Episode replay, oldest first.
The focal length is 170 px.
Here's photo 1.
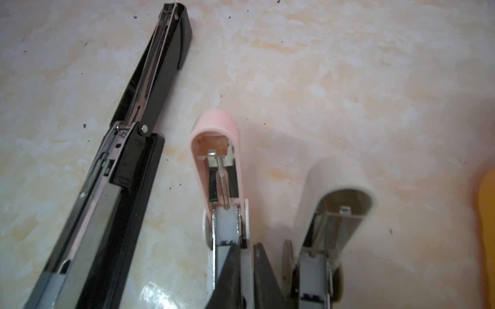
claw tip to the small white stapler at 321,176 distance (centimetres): 6
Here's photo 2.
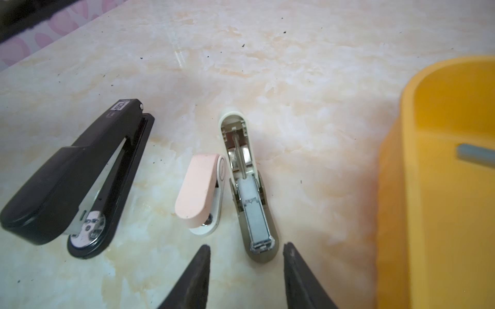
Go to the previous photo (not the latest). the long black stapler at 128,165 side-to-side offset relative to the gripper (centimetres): left: 8
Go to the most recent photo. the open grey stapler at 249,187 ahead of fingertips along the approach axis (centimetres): 5
